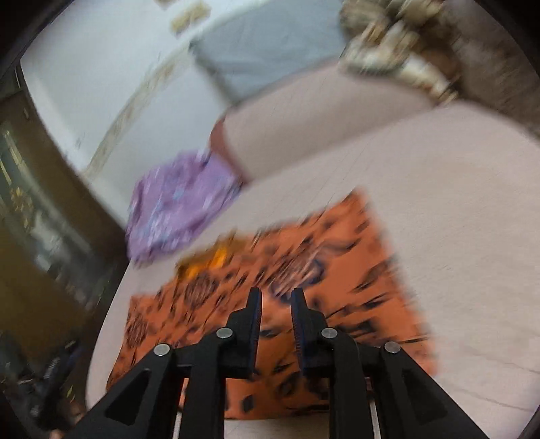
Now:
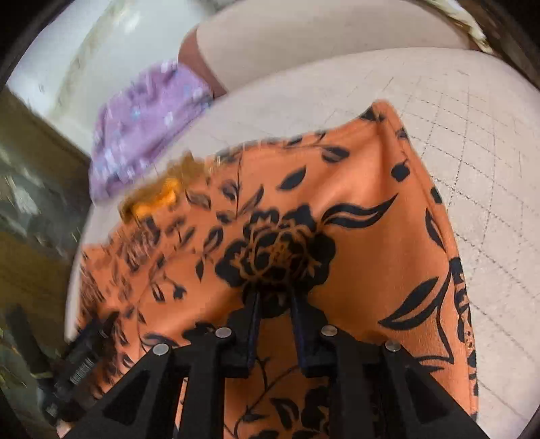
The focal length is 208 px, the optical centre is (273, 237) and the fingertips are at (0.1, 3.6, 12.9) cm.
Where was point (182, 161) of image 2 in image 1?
[231, 235]
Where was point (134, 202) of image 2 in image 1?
[188, 262]
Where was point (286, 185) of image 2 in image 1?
[300, 247]
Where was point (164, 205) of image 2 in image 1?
[215, 265]
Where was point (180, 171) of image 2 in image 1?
[229, 242]
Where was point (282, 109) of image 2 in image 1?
[297, 197]
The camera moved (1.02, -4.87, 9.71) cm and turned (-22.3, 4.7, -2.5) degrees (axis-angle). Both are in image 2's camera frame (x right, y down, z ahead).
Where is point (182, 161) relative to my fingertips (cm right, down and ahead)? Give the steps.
Match in image 1: (231, 235)
Lens distortion: too large to triangulate
Depth ≈ 23.6 cm
Right of the camera ≈ -11.7 cm
Down from the camera ≈ -9.8 cm
Offset = (right, down, depth) − fingertips = (-11.7, -9.8, 23.6) − (0.1, 3.6, 12.9) = (-11.8, -13.4, 10.7) cm
Would the fingertips close on that exact spot? no
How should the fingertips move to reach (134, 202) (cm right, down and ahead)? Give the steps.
Match in image 1: (188, 262)
Lens distortion: too large to triangulate
Depth ≈ 25.0 cm
Right of the camera ≈ -20.2 cm
Down from the camera ≈ -5.1 cm
Offset = (right, down, depth) − fingertips = (-20.2, -5.1, 25.0) − (0.1, 3.6, 12.9) = (-20.3, -8.7, 12.1) cm
Would the fingertips close on that exact spot? no
